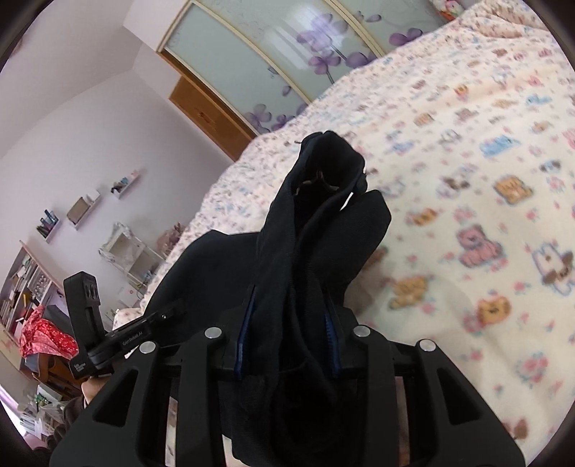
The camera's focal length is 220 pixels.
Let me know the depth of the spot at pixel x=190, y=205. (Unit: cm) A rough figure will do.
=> ~272 cm
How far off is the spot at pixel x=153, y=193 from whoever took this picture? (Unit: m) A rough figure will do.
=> ~2.36 m
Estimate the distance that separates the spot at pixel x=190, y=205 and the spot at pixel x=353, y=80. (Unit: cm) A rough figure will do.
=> ~252 cm
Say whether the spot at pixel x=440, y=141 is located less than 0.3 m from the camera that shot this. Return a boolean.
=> true
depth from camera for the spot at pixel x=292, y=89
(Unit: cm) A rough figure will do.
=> ~178 cm
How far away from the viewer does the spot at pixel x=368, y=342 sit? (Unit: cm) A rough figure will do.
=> ~7 cm
